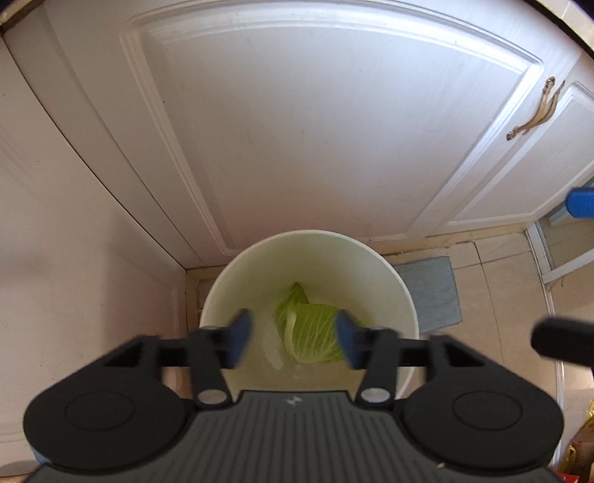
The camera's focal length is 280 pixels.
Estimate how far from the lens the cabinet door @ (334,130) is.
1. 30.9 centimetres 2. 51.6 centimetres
1

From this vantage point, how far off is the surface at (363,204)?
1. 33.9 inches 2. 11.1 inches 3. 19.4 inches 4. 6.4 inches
3

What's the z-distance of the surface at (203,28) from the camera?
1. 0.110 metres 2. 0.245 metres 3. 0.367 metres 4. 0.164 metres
4

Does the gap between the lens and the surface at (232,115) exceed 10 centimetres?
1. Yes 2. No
1

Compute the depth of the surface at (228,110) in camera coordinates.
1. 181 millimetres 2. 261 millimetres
2

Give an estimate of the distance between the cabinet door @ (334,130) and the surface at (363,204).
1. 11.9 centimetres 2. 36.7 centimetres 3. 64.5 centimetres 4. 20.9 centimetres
4

